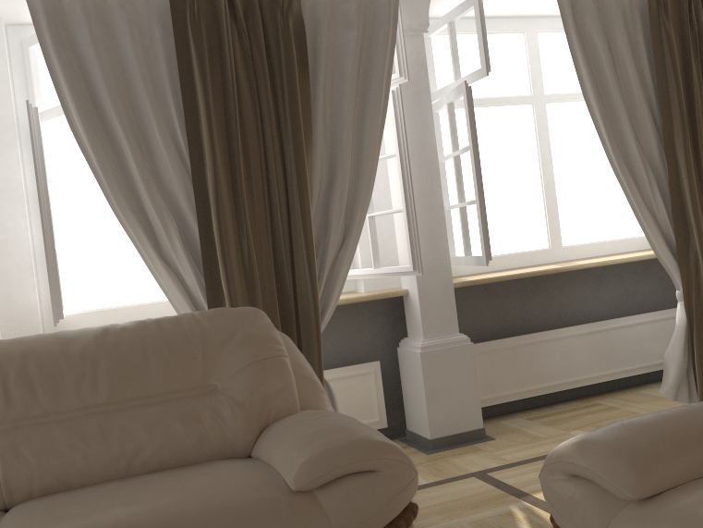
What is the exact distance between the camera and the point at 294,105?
3433mm

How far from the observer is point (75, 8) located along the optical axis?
325cm

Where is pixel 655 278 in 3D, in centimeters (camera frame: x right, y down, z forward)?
(188, 9, 501)

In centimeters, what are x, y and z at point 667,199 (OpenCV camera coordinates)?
(165, -34, 421)

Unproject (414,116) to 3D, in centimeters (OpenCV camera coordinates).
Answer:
(32, -74, 411)

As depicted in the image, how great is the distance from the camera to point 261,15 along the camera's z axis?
347cm

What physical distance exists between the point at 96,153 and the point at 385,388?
6.55 feet

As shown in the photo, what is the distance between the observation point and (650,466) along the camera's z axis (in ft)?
5.78

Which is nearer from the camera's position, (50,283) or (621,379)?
(50,283)

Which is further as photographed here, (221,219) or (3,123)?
(3,123)

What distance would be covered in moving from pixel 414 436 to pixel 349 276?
0.91 meters

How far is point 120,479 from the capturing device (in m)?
2.47

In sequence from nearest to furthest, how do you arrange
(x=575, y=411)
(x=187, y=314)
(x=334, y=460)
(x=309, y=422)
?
(x=334, y=460)
(x=309, y=422)
(x=187, y=314)
(x=575, y=411)

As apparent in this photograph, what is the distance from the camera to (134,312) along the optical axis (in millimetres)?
4117

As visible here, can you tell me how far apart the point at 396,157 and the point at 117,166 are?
50.9 inches

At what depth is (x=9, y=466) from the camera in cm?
235

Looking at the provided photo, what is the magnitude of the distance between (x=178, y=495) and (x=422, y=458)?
2015 mm

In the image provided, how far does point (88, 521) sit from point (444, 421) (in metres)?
2.33

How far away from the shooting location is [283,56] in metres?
3.43

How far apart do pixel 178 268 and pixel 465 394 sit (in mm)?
1607

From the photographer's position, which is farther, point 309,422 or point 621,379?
point 621,379

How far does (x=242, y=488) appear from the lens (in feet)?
7.04

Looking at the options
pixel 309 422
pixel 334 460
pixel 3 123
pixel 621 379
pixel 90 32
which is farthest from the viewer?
pixel 621 379
